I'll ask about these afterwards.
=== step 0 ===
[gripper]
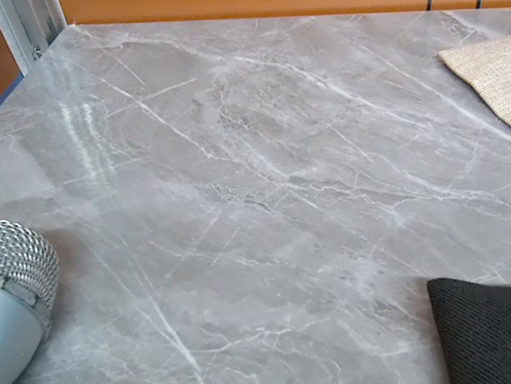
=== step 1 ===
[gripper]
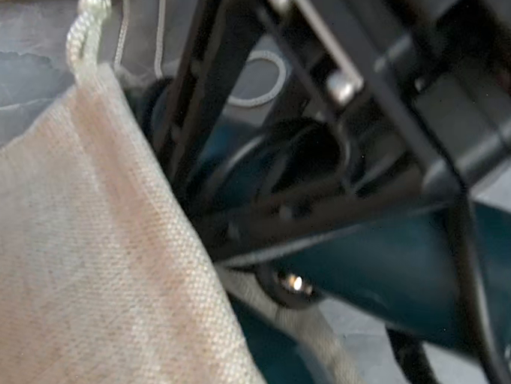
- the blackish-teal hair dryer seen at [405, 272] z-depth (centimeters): 10.3
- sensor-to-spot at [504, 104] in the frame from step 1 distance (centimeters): 8.3
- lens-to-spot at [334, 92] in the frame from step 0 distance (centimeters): 32.0
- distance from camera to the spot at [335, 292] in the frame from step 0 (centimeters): 21.2
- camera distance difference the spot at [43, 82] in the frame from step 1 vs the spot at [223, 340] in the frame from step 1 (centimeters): 20.5
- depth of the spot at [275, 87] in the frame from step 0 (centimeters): 33.3
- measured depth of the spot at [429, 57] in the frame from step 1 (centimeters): 8.7
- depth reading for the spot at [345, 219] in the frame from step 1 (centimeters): 9.3
